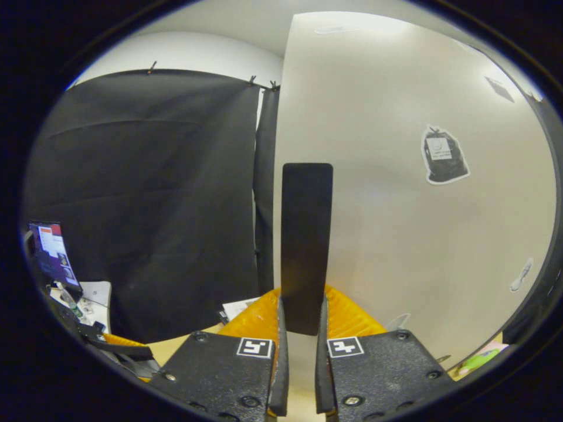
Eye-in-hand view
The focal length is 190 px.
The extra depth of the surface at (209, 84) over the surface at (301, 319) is 597 millimeters.
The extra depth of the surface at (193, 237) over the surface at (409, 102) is 737 millimeters.
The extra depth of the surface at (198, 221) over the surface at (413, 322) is 742 millimeters.
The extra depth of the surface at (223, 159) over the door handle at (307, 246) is 755 millimeters.
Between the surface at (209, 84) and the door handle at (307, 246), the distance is 1049 millimeters.
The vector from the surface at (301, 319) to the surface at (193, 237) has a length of 840 millimeters.
